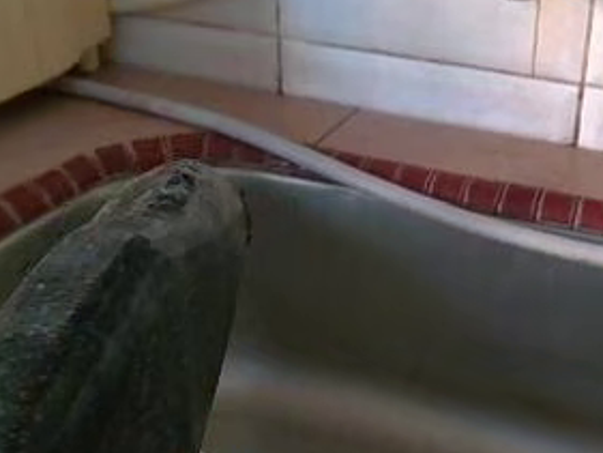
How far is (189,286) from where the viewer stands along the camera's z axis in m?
0.083

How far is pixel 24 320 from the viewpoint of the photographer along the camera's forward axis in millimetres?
70

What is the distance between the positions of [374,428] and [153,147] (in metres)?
0.201

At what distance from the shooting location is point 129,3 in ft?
1.872

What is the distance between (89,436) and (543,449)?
17.03 inches

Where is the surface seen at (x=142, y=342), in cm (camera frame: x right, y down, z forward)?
(-1.3, 0.9, 7.4)

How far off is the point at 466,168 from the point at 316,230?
3.46 inches

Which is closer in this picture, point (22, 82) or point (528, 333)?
point (528, 333)

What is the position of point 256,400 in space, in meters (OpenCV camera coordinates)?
(-0.024, 0.100, 0.518)

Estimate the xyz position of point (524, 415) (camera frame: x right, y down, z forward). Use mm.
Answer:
(121, 102, 461)

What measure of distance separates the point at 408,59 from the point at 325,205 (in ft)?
0.369

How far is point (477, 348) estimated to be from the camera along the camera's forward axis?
0.453 metres

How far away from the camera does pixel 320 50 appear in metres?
0.529

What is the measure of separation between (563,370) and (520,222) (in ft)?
0.269

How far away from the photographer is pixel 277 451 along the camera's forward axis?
0.499m

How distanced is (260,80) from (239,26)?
0.036 meters

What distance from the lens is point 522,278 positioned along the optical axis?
16.54 inches

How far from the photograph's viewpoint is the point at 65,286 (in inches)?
2.88

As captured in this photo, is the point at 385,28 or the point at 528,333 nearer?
the point at 528,333

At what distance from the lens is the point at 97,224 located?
0.271ft
